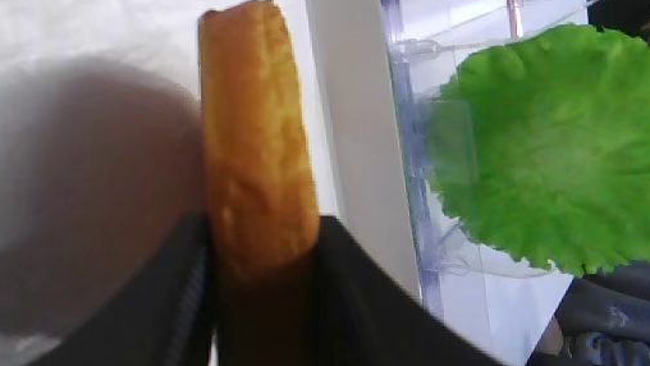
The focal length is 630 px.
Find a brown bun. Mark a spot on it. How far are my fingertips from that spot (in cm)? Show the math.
Where the fingertips would meet: pixel (264, 259), depth ≈ 12.1 cm
Brown bun: pixel (264, 214), depth ≈ 10.3 cm
Ahead = object depth - fingertip depth = 10.3 - 12.1 = -1.8 cm
Right of the fingertips ≈ 0.0 cm
Down from the fingertips ≈ -1.2 cm
Total distance = √(ahead² + right² + down²) = √((-1.8)² + 0.0² + (-1.2)²) = 2.2 cm
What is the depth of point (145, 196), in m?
0.174
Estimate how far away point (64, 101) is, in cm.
15.6
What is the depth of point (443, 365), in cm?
6.8
